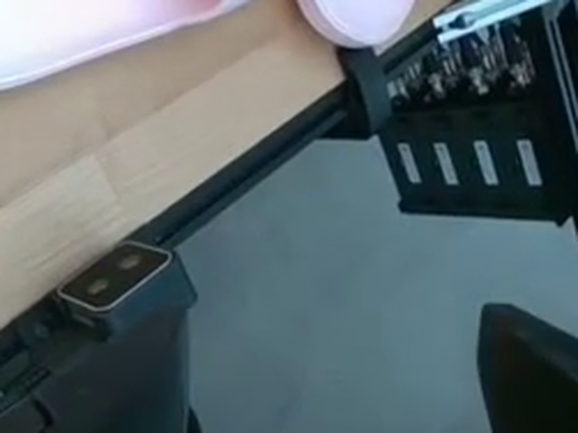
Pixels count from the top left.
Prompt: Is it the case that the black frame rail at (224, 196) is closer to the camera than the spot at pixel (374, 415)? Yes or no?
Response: Yes

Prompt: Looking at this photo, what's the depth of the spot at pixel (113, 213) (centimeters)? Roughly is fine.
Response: The spot at pixel (113, 213) sits about 36 cm away.

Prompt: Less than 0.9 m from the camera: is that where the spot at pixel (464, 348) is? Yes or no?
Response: No

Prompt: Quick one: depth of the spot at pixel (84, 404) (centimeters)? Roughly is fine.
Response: 7 cm.

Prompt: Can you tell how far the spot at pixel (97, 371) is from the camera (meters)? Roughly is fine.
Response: About 0.08 m.

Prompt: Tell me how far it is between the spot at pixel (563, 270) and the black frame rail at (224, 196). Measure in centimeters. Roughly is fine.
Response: Roughly 221 cm.

